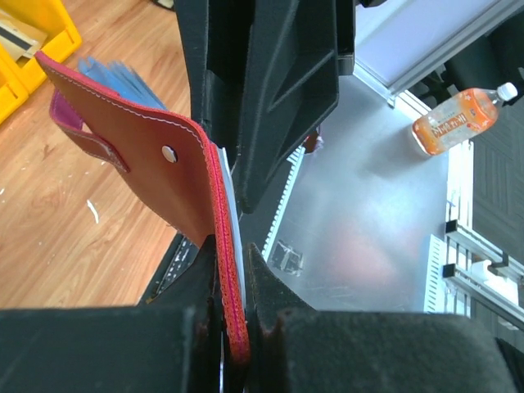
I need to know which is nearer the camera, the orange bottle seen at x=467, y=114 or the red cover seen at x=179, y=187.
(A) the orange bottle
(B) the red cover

(B) the red cover

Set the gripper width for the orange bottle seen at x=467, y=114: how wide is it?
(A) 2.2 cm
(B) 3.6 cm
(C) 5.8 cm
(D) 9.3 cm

(D) 9.3 cm

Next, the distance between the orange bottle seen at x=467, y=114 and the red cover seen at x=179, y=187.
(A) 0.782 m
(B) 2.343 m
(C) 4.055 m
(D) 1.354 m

(A) 0.782 m

